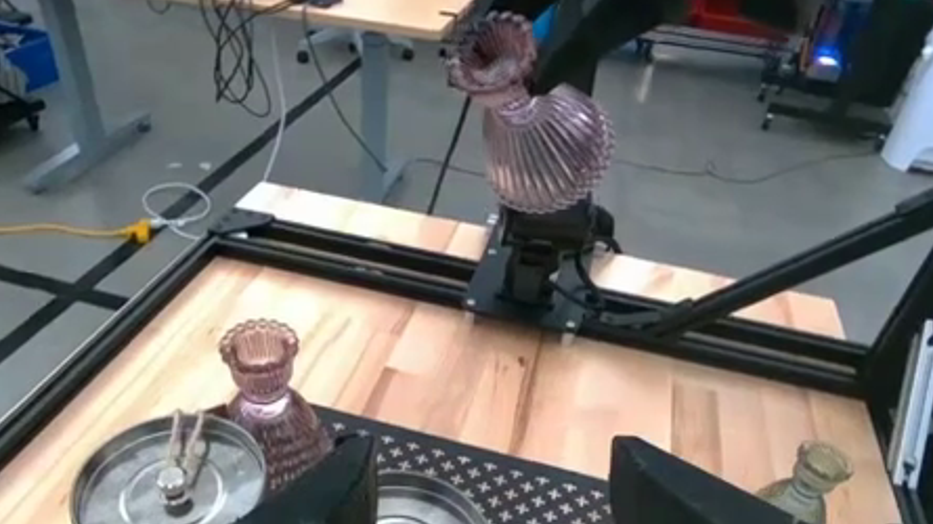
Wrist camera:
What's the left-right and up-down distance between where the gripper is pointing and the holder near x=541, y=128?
Right: 1.4in, up: 1.9in
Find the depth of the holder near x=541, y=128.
11.6in
